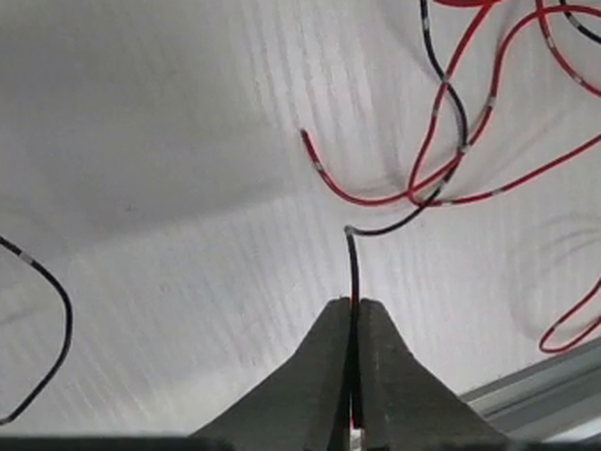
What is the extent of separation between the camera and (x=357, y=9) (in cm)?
16.1

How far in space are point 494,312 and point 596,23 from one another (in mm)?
90

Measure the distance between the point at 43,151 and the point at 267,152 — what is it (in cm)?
5.1

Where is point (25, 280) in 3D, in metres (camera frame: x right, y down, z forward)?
(-0.067, 0.013, 0.171)

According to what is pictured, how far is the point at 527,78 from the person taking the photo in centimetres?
18.1

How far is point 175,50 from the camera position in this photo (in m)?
0.15

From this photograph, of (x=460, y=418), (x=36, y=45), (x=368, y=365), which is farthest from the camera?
(x=36, y=45)

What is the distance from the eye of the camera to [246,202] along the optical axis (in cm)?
17.6

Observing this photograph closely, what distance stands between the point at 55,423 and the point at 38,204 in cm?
6.6

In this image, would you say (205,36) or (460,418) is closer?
(460,418)

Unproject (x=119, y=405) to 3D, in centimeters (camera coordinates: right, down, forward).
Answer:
(-5.1, 5.0, 19.5)

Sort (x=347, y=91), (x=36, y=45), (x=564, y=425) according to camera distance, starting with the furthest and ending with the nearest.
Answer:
1. (x=564, y=425)
2. (x=347, y=91)
3. (x=36, y=45)

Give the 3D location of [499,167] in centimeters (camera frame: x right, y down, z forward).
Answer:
(5.5, -1.6, 19.1)

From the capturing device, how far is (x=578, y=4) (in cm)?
17.5

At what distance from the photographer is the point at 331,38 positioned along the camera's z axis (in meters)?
0.16

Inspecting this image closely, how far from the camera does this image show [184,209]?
6.81 inches

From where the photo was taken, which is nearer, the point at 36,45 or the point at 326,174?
the point at 36,45

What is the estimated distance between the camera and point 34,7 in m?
0.14

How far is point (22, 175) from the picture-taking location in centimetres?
16.0

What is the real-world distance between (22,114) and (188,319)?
0.07 m

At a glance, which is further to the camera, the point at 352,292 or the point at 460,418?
the point at 352,292

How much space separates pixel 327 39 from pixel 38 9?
0.06m

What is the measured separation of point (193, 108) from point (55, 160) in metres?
0.03
